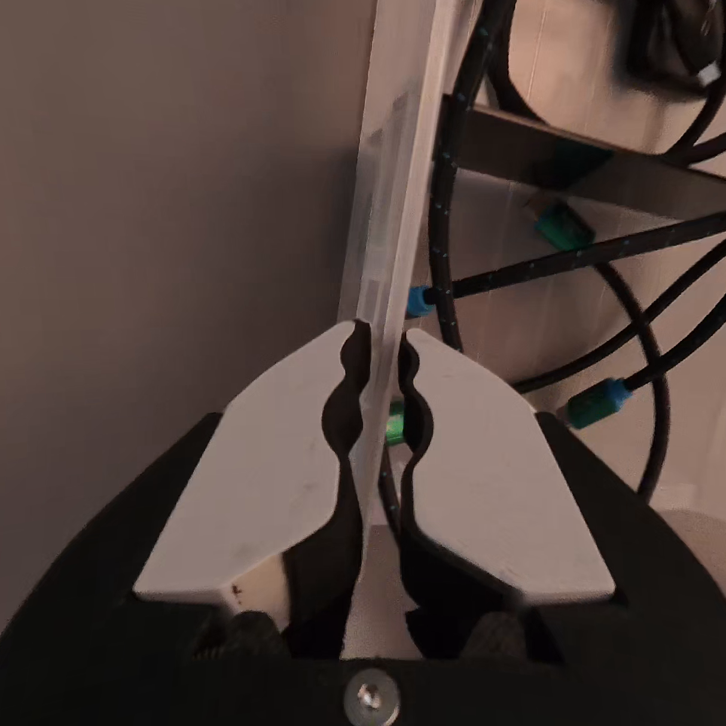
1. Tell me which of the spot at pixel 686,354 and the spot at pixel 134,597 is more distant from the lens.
The spot at pixel 686,354.
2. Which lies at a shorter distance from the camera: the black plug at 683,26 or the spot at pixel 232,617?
The spot at pixel 232,617.
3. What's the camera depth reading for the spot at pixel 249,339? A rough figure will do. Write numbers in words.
Twenty-one centimetres.
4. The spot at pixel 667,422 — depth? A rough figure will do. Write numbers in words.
Twenty-four centimetres.
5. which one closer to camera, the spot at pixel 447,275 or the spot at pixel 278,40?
The spot at pixel 447,275.
